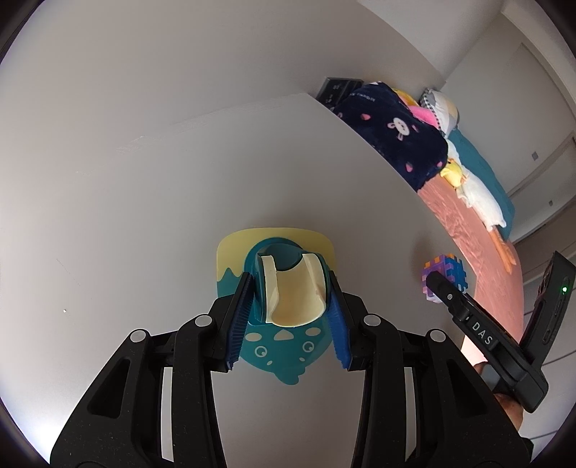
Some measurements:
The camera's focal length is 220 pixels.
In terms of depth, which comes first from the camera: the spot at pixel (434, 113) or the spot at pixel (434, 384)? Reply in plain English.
Between the spot at pixel (434, 113) and the spot at pixel (434, 384), the one closer to the camera is the spot at pixel (434, 384).
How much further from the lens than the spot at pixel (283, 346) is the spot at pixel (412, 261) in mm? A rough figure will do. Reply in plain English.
Relative to the spot at pixel (283, 346), the spot at pixel (412, 261) is further back by 129 millimeters.
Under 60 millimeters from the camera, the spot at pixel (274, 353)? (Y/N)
N
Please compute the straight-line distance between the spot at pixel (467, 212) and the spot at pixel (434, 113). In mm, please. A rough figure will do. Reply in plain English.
The direct distance between the spot at pixel (467, 212) and the spot at pixel (434, 113) works out to 761 millimeters.
